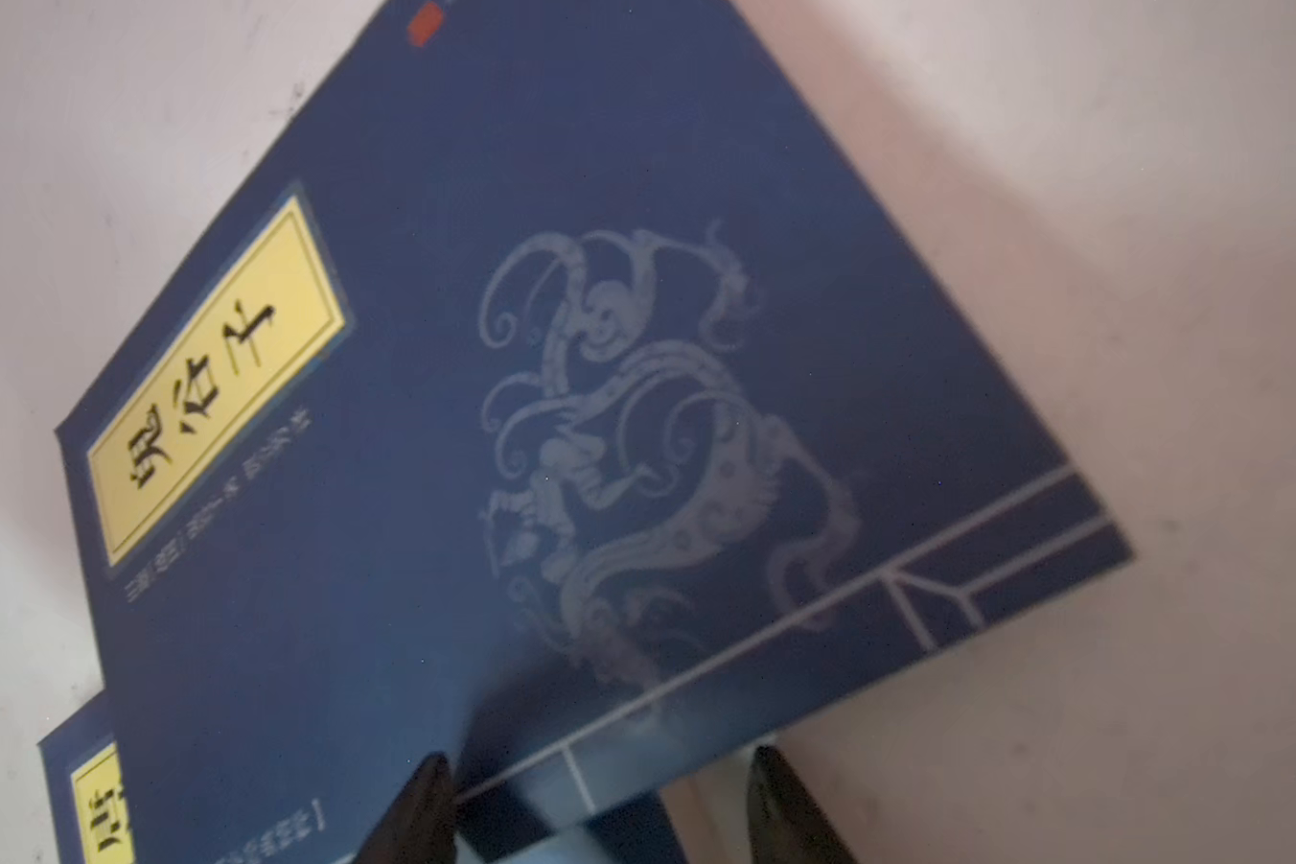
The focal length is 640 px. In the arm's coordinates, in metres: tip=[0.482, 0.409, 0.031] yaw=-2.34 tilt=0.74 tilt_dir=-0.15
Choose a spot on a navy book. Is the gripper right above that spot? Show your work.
Navy book: pixel (556, 451)
Going straight down, the gripper lands at: (614, 787)
Error right in the picture ≈ -0.010 m
Error up in the picture ≈ 0.046 m
Picture right, in the arm's axes = (cos(yaw), sin(yaw)) = (cos(-2.34), sin(-2.34)) = (-0.696, -0.718)
Picture up, in the arm's axes = (-sin(yaw), cos(yaw)) = (0.718, -0.696)
Move = error right × picture right + error up × picture up = -0.010 × (-0.696, -0.718) + 0.046 × (0.718, -0.696) = (0.040, -0.025) m
Target = tip + move = (0.482, 0.409) + (0.040, -0.025) = (0.522, 0.384) m
Length of the move = √(0.040² + (-0.025)²) = 0.047 m
Lined up (within 0.02 m)? 0.047 ≥ 0.02, so no
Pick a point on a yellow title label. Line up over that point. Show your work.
Yellow title label: pixel (103, 822)
Going straight down, the gripper lands at: (614, 787)
Error right in the picture ≈ -0.149 m
Error up in the picture ≈ -0.039 m
Picture right, in the arm's axes = (cos(yaw), sin(yaw)) = (cos(-2.34), sin(-2.34)) = (-0.696, -0.718)
Picture up, in the arm's axes = (-sin(yaw), cos(yaw)) = (0.718, -0.696)
Move = error right × picture right + error up × picture up = -0.149 × (-0.696, -0.718) + (-0.039) × (0.718, -0.696) = (0.076, 0.134) m
Target = tip + move = (0.482, 0.409) + (0.076, 0.134) = (0.558, 0.543) m
Length of the move = √(0.076² + 0.134²) = 0.154 m
Already lined up (within 0.02 m)? 0.154 ≥ 0.02, so no
